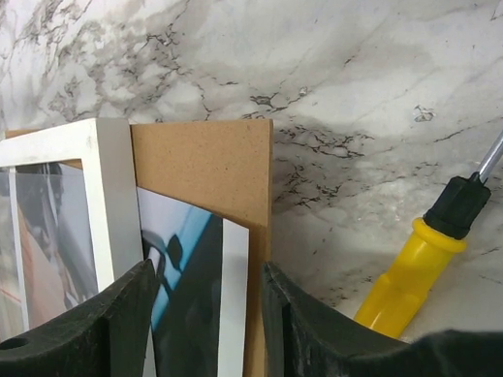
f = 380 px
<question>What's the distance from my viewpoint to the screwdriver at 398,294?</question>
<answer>0.142 m</answer>
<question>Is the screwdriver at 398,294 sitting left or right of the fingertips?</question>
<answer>Right</answer>
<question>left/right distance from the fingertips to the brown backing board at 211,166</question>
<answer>0.002 m to the right</answer>
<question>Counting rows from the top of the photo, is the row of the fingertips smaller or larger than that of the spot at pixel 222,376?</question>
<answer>Smaller</answer>
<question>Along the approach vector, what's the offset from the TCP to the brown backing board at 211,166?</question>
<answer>0.046 m</answer>
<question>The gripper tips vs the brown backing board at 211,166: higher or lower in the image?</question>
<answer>Lower</answer>
